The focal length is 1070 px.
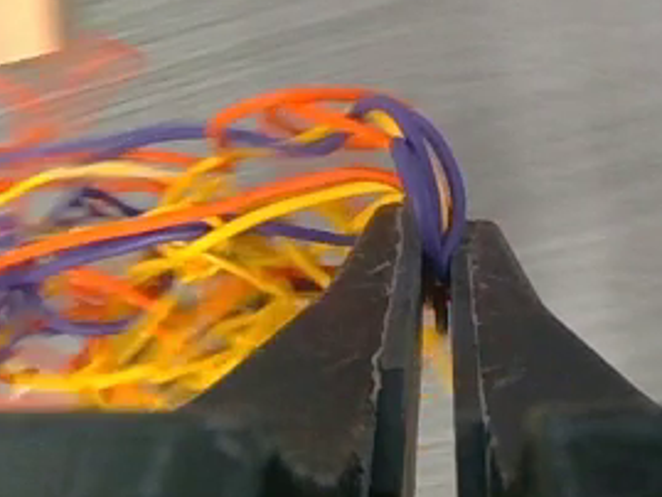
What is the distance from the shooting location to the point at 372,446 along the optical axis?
7.5cm

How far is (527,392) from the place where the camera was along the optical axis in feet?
0.283

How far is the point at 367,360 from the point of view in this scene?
94mm

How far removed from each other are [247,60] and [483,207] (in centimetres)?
9.0

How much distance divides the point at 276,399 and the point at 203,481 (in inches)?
1.98

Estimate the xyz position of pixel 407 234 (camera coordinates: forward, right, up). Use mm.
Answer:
(135, 10, 2)

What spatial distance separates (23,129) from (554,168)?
0.180m

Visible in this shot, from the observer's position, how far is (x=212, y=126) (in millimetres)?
340

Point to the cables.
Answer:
(99,242)

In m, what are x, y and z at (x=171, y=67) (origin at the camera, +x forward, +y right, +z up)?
(0.348, -0.051, 0.059)

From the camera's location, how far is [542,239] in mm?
303

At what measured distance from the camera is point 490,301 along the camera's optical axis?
0.357 feet

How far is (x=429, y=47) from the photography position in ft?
1.037

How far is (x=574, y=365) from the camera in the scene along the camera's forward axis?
0.303ft

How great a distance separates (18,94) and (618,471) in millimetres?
357
